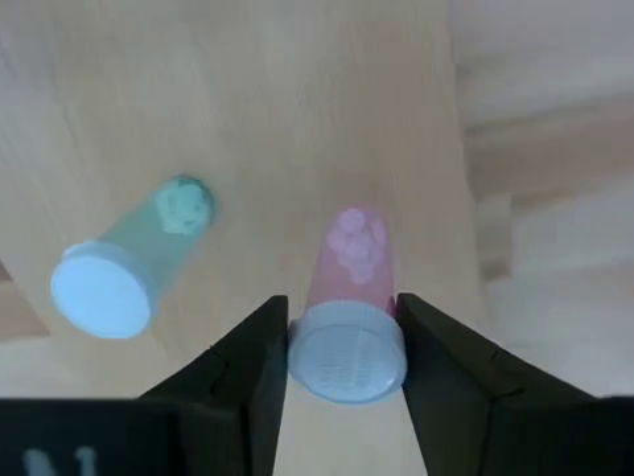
Please tell me the depth of the small pink bottle at <345, 349> as seen from the camera.
Around 8.7 cm.
